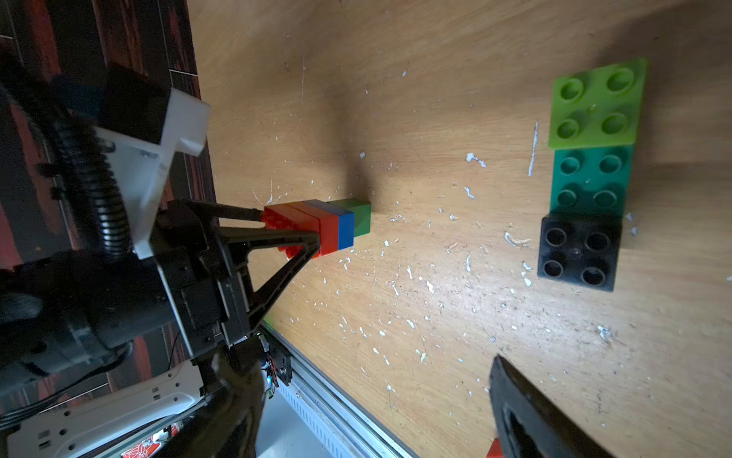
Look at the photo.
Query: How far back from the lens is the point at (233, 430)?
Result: 7.9 centimeters.
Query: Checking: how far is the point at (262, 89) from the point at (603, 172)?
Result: 42.8 centimeters.
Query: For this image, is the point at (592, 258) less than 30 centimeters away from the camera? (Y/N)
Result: Y.
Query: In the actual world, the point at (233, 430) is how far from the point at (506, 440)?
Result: 8.7 centimeters.
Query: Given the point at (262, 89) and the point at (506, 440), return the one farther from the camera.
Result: The point at (262, 89).
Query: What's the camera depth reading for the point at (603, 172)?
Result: 12.6 centimeters.
